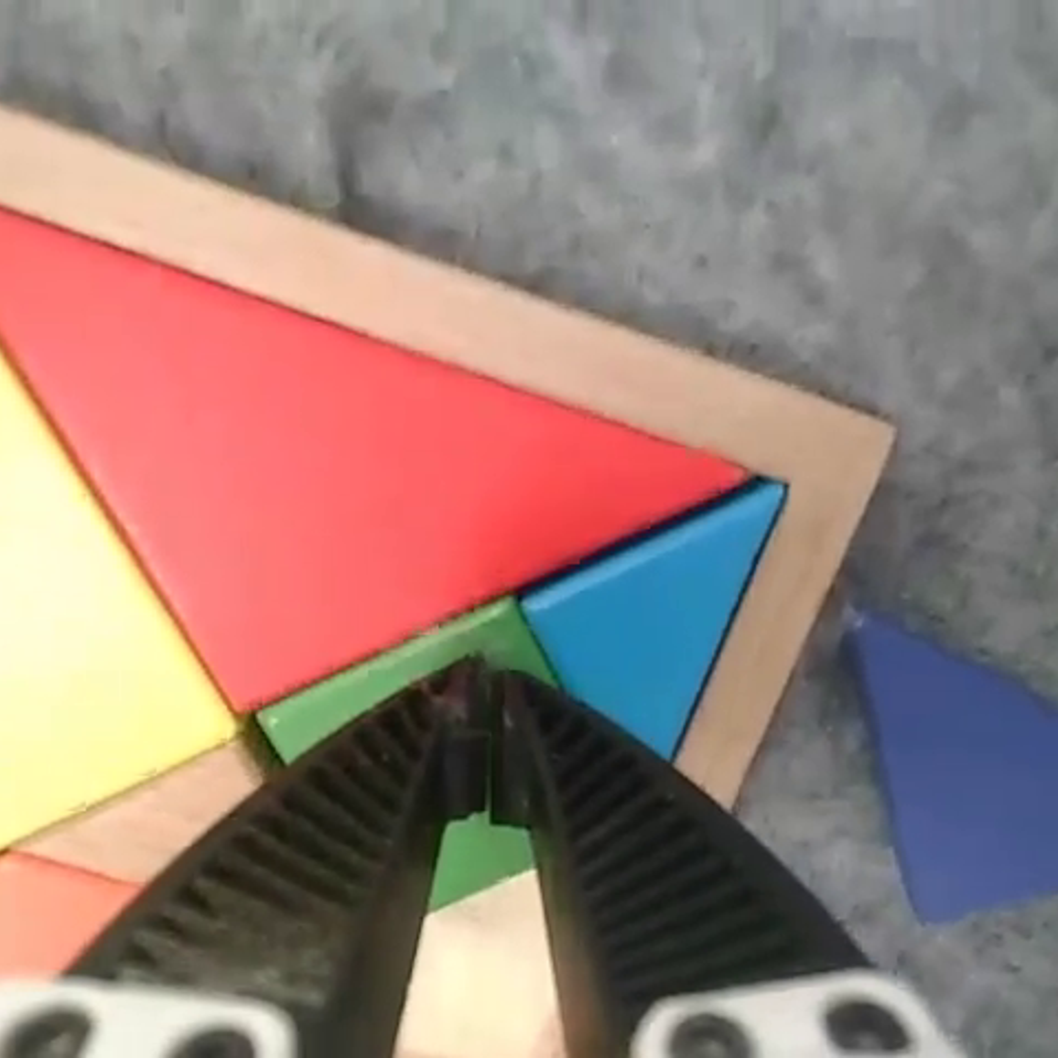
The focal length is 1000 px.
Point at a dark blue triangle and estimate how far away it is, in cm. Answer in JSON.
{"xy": [1017, 803], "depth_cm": 13.3}
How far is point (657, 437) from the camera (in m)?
0.115
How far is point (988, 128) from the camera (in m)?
0.113
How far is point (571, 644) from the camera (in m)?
0.123
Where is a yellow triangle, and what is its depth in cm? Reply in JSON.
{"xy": [23, 682], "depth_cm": 12.1}
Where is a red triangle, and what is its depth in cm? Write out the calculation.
Position in the image: (320, 490)
Edge pixels: (211, 670), (332, 324)
Apparent span = √((332 - 211)² + (670 - 324)²) = 367 px
True span ≈ 4.4 cm
Depth = focal length × true span / apparent span = 1000 × 4.4 / 367 = 12.0 cm
